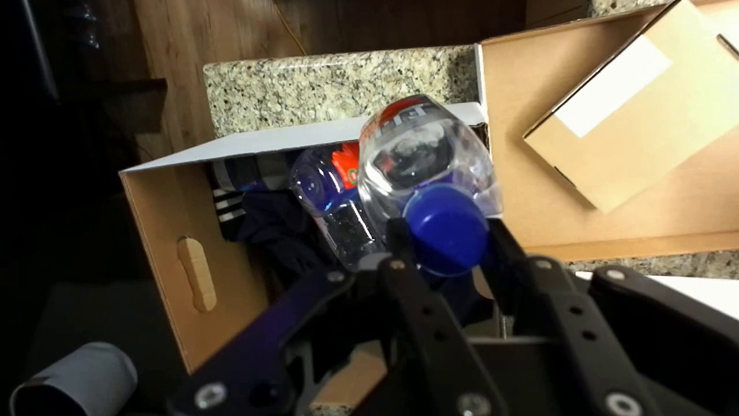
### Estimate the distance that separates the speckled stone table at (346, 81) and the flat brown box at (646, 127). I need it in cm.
41.1 centimeters

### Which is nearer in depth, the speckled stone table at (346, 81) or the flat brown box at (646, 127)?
the flat brown box

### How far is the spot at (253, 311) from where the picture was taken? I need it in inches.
27.6 inches

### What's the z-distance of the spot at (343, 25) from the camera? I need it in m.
1.426 meters

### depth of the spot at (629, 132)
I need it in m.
0.549 meters

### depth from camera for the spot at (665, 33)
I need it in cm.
49.0 centimeters

